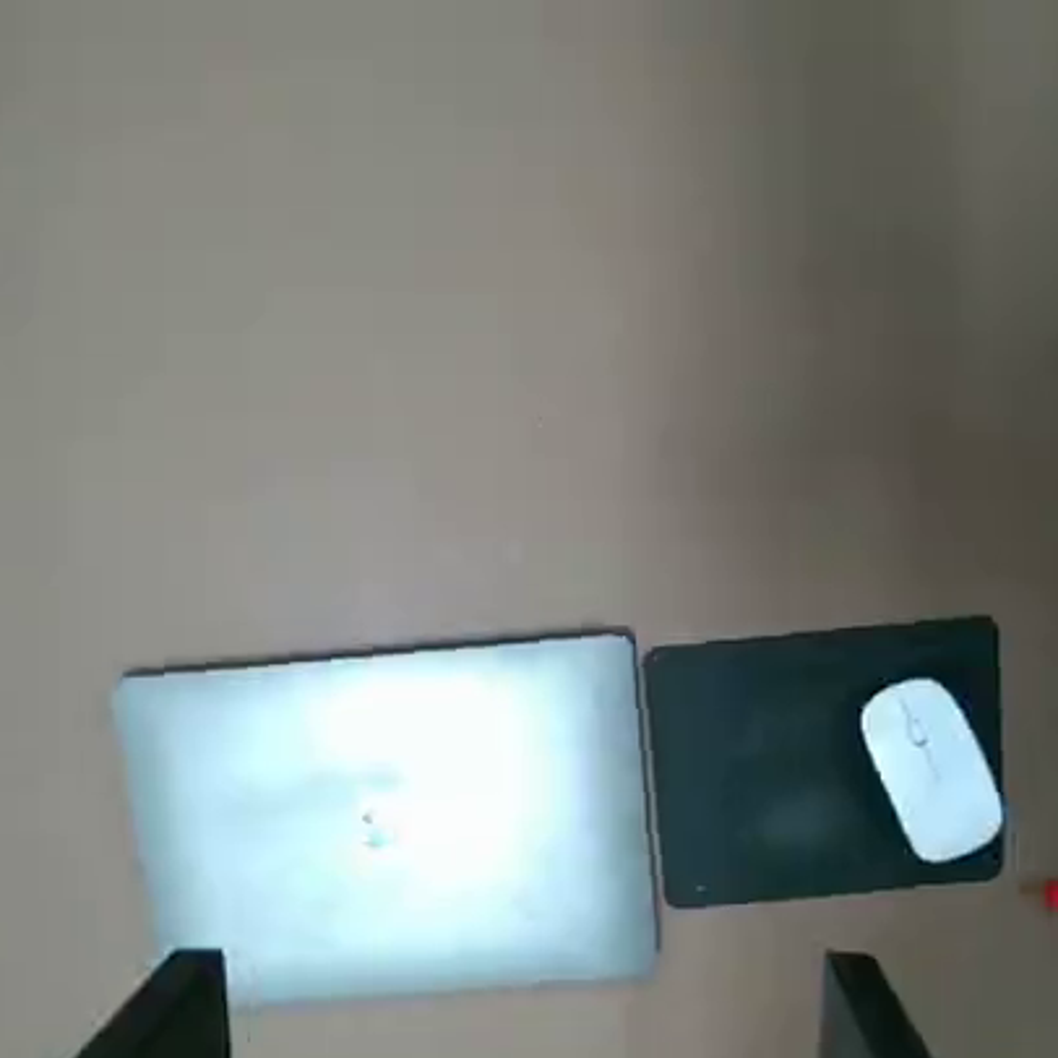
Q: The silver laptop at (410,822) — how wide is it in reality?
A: Looks like 0.207 m.
